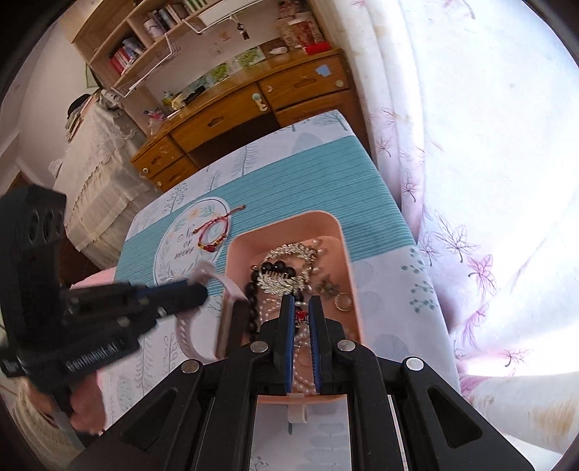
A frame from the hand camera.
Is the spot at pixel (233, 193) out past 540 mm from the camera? No.
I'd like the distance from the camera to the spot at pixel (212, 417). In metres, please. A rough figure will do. Approximately 0.04 m.
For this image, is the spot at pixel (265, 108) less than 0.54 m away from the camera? No.
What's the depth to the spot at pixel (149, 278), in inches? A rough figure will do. Approximately 15 in.
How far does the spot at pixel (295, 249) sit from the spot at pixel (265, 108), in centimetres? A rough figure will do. Approximately 80 cm.
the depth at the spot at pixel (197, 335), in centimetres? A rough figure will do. Approximately 26 cm.
